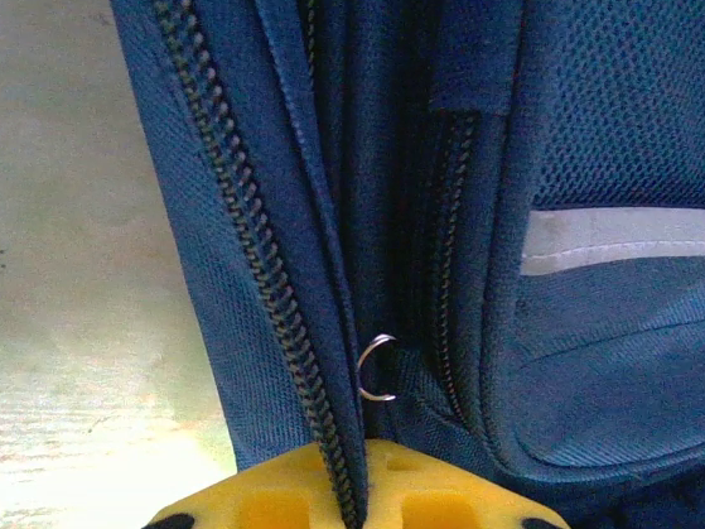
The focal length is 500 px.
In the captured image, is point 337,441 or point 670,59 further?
point 670,59

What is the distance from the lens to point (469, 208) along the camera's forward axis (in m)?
0.10

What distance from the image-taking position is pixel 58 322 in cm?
9.9

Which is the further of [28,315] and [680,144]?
[680,144]

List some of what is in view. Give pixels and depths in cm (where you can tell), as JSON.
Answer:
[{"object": "small metal ring", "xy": [376, 368]}, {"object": "zipper track", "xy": [247, 230], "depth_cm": 6.0}]

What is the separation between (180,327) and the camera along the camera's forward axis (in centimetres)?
11.6

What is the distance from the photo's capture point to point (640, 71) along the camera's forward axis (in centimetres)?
10.6

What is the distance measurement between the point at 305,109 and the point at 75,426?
8.8 centimetres

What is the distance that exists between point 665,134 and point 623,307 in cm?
4.8

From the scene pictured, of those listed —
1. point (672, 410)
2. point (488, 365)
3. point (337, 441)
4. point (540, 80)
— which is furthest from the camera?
point (672, 410)

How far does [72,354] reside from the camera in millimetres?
102

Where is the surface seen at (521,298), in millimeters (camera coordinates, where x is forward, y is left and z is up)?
(123, -42, -9)

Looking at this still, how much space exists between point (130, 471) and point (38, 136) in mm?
78

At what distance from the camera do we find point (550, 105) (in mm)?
96

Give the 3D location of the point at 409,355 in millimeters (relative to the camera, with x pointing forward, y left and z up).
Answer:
(119, -14, -22)

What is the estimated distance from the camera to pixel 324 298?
67 millimetres

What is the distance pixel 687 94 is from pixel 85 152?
129mm

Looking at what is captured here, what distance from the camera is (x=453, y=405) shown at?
4.81 inches
